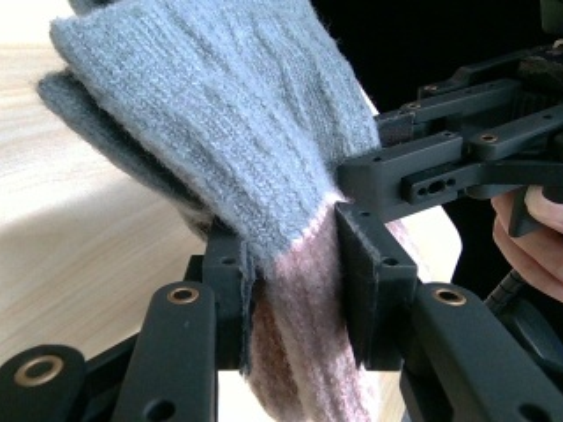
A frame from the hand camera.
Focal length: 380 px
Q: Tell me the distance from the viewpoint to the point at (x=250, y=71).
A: 110 millimeters
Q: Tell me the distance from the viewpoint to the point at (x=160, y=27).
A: 91 millimeters
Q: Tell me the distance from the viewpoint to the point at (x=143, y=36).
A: 88 millimeters
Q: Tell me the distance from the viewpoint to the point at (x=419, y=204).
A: 127 millimeters
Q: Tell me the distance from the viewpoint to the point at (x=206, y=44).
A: 97 millimeters
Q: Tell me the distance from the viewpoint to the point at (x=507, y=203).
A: 172 millimeters
